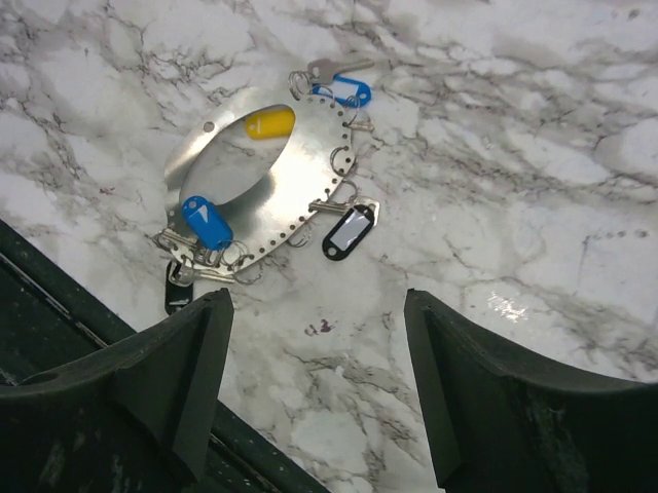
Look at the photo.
approx. length of the yellow-capped key at (263, 123) - 4.2 centimetres.
the blue-capped key at (202, 216) width estimate - 2.2 centimetres.
camera depth of the blue-capped key at (202, 216) - 30.8 centimetres.
the blue-capped key at (202, 216) maximum length - 4.8 centimetres.
